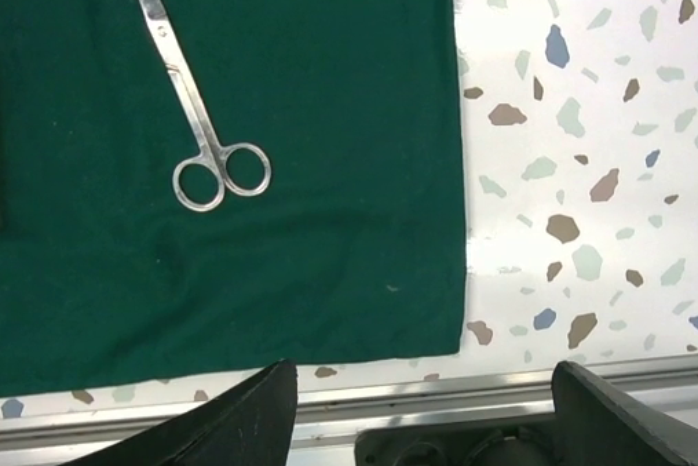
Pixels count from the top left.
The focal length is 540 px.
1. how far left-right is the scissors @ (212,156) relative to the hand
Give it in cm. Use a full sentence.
The TCP must translate sideways to align with the scissors @ (212,156), by 11.6 centimeters left.
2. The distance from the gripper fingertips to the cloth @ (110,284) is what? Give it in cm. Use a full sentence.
From the fingertips, the distance to the cloth comes to 24.0 centimeters.
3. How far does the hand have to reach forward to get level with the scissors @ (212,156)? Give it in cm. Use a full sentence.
Looking down the gripper's axis, the fingertips are behind the scissors @ (212,156) by 16.8 centimeters.
